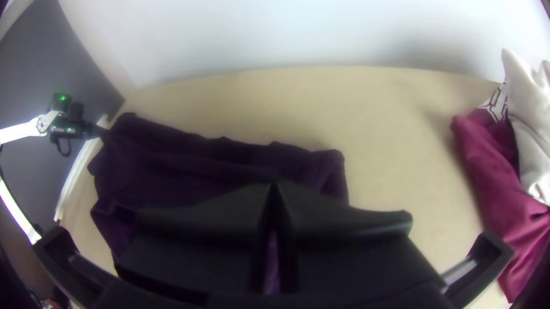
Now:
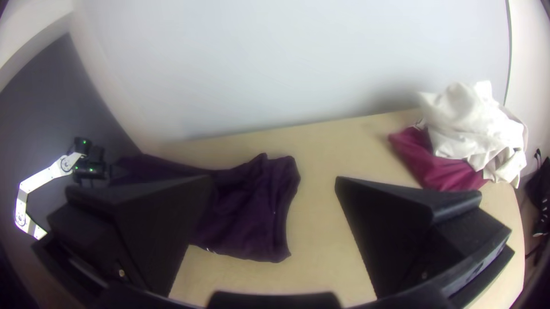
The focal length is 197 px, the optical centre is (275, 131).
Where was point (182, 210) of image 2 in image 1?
on the gripper
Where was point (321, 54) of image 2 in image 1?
out of view
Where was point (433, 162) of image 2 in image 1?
[524, 209]
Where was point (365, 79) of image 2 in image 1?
[401, 11]
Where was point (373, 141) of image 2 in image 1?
[417, 119]
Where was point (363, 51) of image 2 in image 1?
out of view
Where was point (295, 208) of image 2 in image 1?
hidden
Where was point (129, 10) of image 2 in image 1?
out of view
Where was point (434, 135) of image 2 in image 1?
[530, 146]
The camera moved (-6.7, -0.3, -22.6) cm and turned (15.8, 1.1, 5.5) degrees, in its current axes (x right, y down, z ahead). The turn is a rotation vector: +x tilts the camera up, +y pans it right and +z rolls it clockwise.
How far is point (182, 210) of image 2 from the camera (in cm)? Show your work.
In image 1: it moves with the camera, so can't triangulate
Estimated depth ~ 7.4 cm
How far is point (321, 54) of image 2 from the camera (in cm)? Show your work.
In image 1: out of view, so can't triangulate
Estimated depth ~ 53.1 cm
